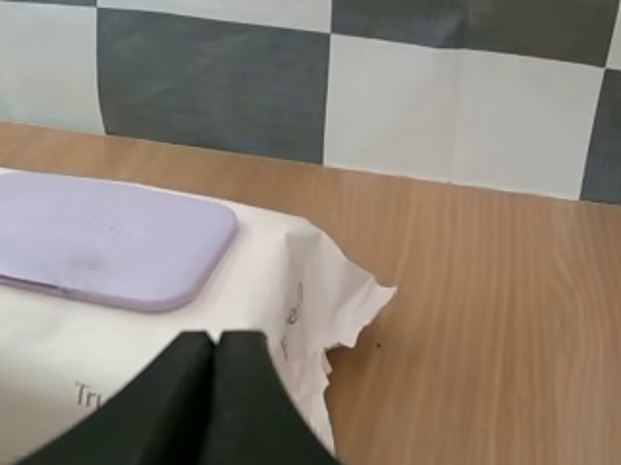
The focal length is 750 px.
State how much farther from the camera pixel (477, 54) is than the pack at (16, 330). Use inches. 6.8 inches
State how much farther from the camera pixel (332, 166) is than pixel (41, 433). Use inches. 8.8 inches
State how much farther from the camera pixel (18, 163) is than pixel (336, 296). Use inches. 6.8 inches
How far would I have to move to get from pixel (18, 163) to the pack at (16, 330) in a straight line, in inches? 10.2 inches
